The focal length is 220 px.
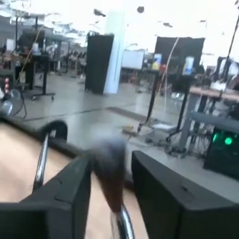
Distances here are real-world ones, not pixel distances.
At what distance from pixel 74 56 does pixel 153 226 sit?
16.275ft

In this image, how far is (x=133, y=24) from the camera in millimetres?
4552

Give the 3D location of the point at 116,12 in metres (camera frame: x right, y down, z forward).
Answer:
(-0.092, -2.290, 4.635)

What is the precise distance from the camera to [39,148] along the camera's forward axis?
14.95 inches

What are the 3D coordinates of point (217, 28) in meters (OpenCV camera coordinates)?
(1.514, -1.431, 3.579)

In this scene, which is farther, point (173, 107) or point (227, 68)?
point (173, 107)

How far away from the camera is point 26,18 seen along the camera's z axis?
165.79 inches

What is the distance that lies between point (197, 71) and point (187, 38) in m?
0.468

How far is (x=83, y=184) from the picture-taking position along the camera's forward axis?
72 millimetres

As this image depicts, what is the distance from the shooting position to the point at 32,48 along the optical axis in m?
4.028

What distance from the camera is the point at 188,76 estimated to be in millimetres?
3024

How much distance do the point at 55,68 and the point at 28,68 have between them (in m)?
0.721

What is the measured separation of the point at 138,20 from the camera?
4.494 m

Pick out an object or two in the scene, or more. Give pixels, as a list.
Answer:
- fluffy brush [111,174]

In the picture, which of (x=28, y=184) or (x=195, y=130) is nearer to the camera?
(x=28, y=184)

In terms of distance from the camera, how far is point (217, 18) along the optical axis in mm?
3595

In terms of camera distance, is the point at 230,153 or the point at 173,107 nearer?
the point at 230,153

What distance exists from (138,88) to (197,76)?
6.482 ft
